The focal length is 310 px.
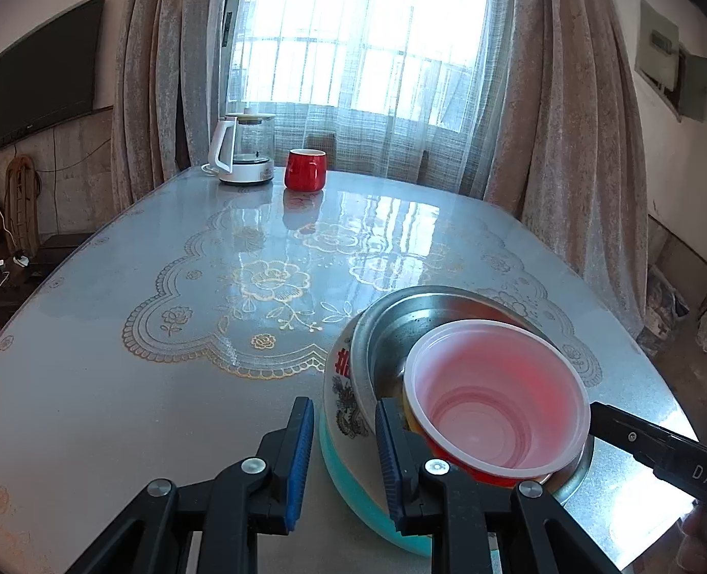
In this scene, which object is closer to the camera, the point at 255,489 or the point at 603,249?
the point at 255,489

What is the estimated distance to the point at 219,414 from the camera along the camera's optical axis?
19.8cm

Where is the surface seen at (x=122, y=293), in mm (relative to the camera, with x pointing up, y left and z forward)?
(0, 265, 290)

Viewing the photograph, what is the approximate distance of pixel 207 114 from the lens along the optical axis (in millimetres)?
896

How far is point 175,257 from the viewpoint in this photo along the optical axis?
0.367m

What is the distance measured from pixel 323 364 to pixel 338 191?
0.529 meters

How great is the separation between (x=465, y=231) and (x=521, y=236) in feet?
0.649

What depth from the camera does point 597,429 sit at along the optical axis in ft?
0.410

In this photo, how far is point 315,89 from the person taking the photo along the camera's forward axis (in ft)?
3.276

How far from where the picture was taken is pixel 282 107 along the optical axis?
991mm

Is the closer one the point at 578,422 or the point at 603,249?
the point at 578,422

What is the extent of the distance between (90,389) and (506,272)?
0.585m

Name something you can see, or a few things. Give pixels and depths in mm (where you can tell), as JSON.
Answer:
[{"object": "table", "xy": [141, 375], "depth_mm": 208}, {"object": "red mug", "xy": [305, 170], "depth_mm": 624}, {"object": "teal plate", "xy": [345, 470], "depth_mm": 134}, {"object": "wide stainless steel bowl", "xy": [396, 324], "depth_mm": 199}, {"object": "white ceramic plate", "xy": [340, 391], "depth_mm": 154}, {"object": "glass kettle", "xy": [246, 146]}]

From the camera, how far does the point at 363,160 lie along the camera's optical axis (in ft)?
3.618

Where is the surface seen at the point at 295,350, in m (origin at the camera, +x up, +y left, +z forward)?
(-0.056, 0.051, 0.267)

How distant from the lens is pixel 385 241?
50.1cm

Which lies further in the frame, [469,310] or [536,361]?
[469,310]

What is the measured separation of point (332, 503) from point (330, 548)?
0.102 ft
